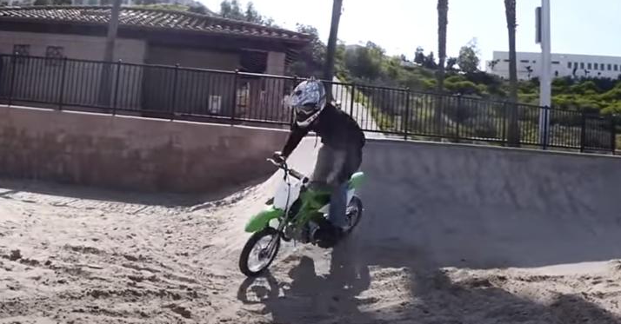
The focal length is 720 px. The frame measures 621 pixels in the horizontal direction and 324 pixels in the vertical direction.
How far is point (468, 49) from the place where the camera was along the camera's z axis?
6599cm

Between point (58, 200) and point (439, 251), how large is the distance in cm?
579

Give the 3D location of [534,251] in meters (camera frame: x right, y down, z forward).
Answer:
(2.87, 1.15, 9.12)

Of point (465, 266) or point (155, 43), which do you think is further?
point (155, 43)

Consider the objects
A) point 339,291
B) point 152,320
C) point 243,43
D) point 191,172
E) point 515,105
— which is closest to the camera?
point 152,320

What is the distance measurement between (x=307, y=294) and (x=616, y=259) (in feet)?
14.2

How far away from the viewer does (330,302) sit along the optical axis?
7.02 m

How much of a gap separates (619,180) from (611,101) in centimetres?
4176

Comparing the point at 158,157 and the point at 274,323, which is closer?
the point at 274,323

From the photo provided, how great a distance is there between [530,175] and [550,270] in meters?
3.23

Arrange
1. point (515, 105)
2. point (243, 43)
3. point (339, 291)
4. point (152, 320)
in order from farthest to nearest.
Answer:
point (243, 43) > point (515, 105) > point (339, 291) > point (152, 320)

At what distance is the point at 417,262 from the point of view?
8.43 meters

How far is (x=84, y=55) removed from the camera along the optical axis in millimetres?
25202

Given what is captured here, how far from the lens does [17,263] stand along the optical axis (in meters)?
7.11

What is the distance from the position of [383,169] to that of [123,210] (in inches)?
150

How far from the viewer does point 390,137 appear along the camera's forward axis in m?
14.5

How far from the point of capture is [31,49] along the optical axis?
83.7 ft

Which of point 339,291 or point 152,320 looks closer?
point 152,320

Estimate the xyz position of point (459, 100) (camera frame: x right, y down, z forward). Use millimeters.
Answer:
(3136, -1296, 14985)

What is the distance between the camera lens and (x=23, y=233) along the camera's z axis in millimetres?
8391

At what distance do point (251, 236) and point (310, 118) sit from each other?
4.48ft

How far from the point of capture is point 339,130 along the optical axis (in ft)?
25.4

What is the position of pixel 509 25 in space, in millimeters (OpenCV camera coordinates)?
(7270, -4996, 25870)
